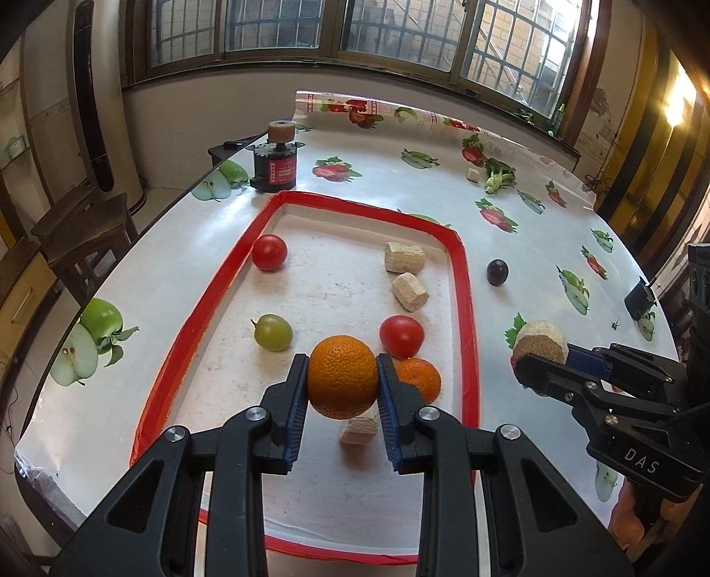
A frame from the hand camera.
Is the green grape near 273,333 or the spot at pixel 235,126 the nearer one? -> The green grape near 273,333 is closer.
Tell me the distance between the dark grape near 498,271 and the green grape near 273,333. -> I'd say 239 millimeters.
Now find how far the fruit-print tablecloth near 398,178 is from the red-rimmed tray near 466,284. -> roughly 248 millimeters
